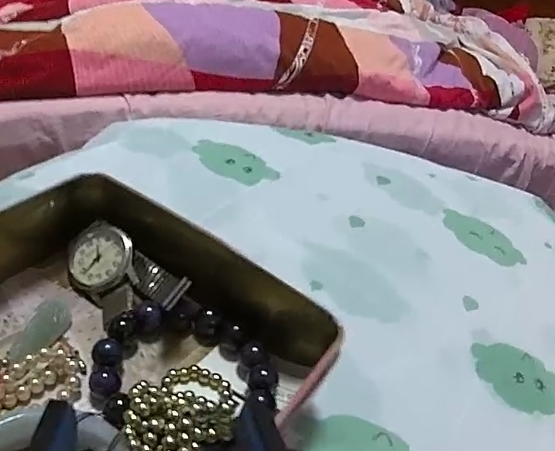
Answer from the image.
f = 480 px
The distance between the lens and the point at x=175, y=58 is eighty centimetres.
Out of the point at x=31, y=347 and the point at x=383, y=59, the one further from the camera is the point at x=383, y=59.
Measured from the camera, the point at x=56, y=198 is twenty-one centimetres away.
From the lens, the point at x=160, y=221 is about twenty-one centimetres away.
The distance from the point at x=474, y=266 to the point at x=383, y=59 is eighty-two centimetres.
The point at x=273, y=319 sits twenty centimetres from the camera.
In the real scene, the point at x=273, y=319 and the point at x=56, y=198 are separated by twelve centimetres, point to point.
